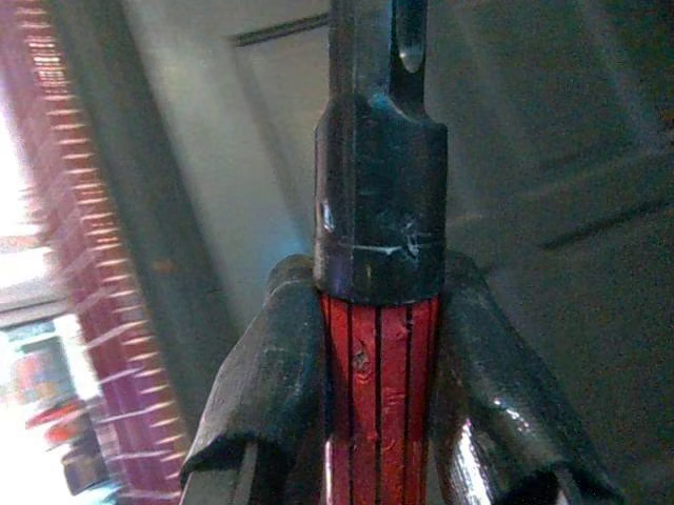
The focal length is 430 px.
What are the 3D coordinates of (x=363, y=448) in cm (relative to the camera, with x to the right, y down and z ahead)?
(0.4, 3.6, 7.6)

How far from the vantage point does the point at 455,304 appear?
7.0cm

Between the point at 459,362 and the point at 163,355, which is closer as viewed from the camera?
the point at 459,362

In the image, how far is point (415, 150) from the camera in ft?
0.220

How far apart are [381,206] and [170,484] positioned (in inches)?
21.30

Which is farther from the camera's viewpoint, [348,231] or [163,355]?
[163,355]

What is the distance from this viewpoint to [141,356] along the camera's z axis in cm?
50.5

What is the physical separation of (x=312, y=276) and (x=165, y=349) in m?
0.488

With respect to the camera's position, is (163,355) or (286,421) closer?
(286,421)

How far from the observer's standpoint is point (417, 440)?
7.6cm

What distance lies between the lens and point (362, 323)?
6.8 cm

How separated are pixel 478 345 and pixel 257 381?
33mm

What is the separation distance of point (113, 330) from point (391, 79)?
0.564 m

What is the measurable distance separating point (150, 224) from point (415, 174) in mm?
562

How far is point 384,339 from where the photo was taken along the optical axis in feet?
0.223

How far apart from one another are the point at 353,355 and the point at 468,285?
0.077 ft

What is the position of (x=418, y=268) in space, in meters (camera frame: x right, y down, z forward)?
(0.012, 0.003, 0.068)

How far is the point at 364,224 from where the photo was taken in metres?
0.067

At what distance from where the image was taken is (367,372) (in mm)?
71

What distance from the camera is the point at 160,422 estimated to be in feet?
1.592

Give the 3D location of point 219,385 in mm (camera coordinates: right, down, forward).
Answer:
(-18, 19, 61)
